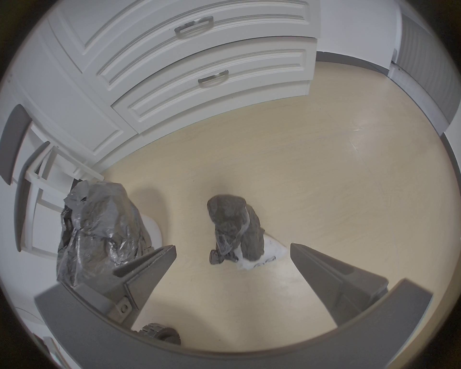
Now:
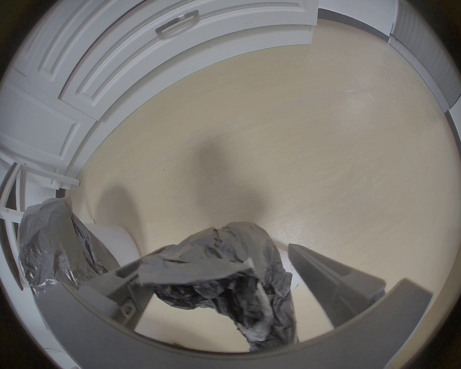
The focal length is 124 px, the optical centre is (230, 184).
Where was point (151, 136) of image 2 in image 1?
[185, 156]
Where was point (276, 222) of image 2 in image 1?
[263, 219]
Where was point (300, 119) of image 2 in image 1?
[286, 157]
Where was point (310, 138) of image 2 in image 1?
[290, 170]
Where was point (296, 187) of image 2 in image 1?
[278, 199]
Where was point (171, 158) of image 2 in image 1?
[199, 174]
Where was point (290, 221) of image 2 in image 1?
[273, 219]
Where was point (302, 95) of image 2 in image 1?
[290, 140]
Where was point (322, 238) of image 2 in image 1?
[294, 232]
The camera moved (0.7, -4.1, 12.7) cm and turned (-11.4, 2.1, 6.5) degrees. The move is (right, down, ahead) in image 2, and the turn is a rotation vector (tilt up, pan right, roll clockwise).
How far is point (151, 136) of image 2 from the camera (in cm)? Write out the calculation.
Match in image 1: (185, 156)
Lens distortion: too large to triangulate
Estimated depth: about 28.0 cm
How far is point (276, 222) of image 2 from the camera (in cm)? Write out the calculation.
Match in image 1: (263, 219)
Lens distortion: small
With the camera's turn undone = (263, 219) rotated by (11.4, -2.1, -6.5) degrees = (259, 190)
Shift in y = 190 - 222 = -32 px
Pixels from centre = 190 - 184 = 6 px
Depth = (focal length * move down - pixels from centre * move ahead) / shift = (124 * (-4.1) - 6 * 12.7) / (-32) = (-508.4 - 76.2) / (-32) = -584.6 / (-32) = 18.3 cm
